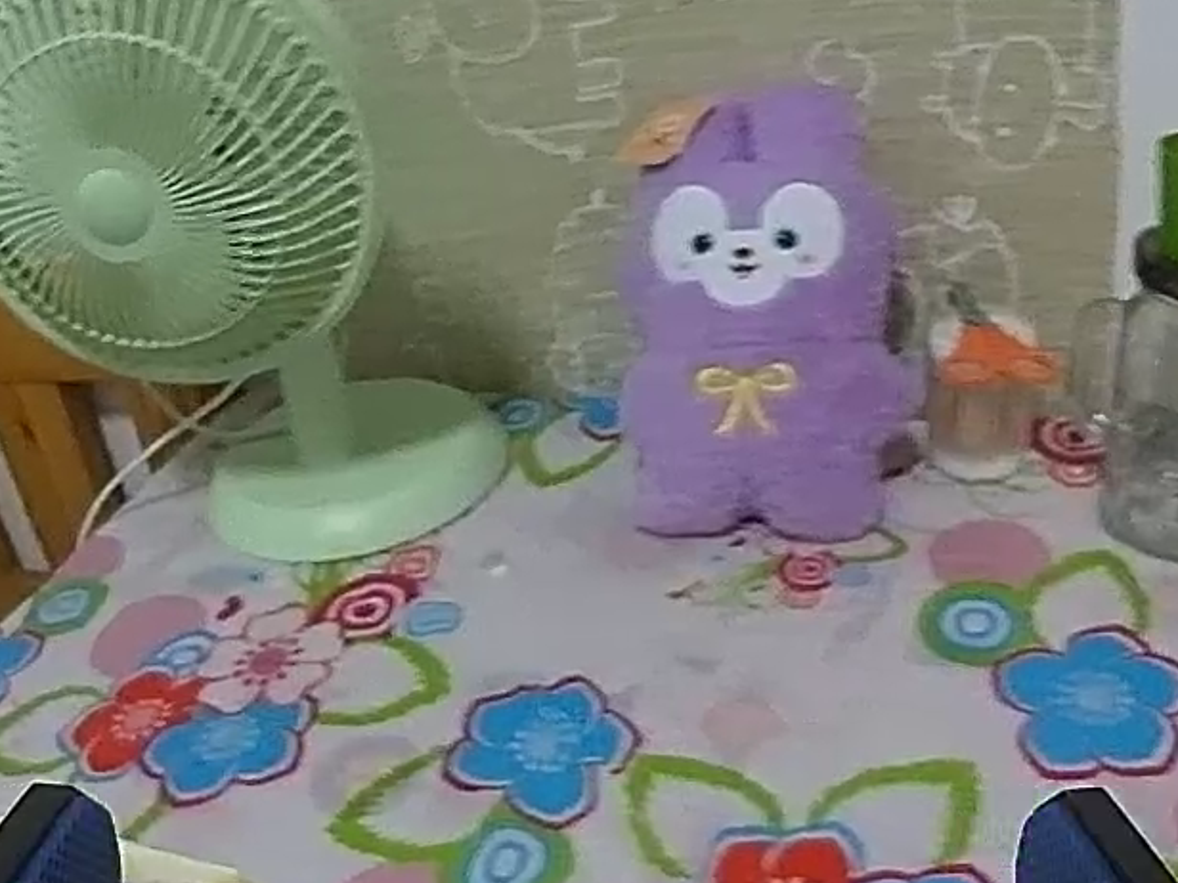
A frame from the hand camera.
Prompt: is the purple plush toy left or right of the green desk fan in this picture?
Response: right

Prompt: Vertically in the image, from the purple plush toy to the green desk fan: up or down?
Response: up

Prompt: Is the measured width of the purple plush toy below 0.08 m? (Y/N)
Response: N

